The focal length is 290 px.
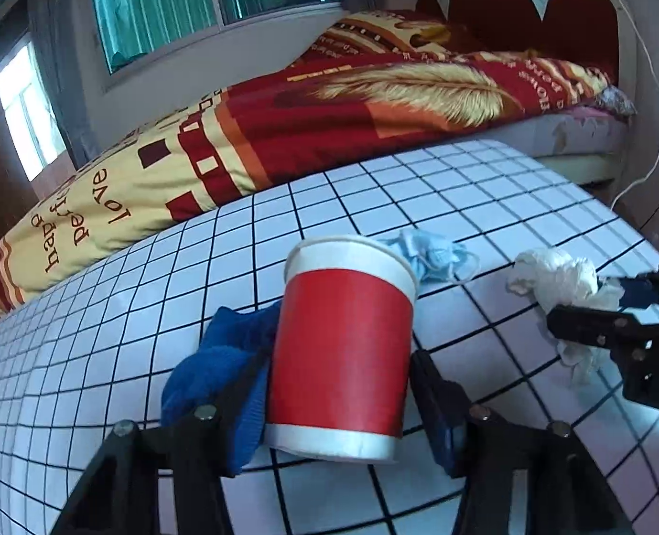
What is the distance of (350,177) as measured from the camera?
0.322m

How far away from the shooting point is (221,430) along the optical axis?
0.223 feet

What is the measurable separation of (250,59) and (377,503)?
1.880 metres

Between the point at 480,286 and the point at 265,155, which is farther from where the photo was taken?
the point at 265,155

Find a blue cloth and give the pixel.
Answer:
[220, 371]

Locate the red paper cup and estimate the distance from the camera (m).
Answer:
(342, 352), 0.091 m

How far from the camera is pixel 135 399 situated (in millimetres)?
157

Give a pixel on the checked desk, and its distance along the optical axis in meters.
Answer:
(110, 337), 0.209 meters

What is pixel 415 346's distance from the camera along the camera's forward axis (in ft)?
0.499

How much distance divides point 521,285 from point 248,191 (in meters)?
0.319

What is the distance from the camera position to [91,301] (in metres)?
0.260

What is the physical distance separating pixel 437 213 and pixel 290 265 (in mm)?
167

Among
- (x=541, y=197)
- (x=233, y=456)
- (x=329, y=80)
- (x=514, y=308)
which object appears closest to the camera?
(x=233, y=456)

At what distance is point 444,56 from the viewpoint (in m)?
0.680

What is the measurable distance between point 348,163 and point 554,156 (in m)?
0.488

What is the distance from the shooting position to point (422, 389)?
90 mm

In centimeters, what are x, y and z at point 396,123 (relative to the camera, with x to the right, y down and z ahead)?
(8.7, -19.2, 34.6)

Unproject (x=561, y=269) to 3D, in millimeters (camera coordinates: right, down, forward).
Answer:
(123, -1, 119)

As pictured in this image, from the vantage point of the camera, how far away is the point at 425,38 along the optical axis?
86.4cm

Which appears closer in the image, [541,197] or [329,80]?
[541,197]
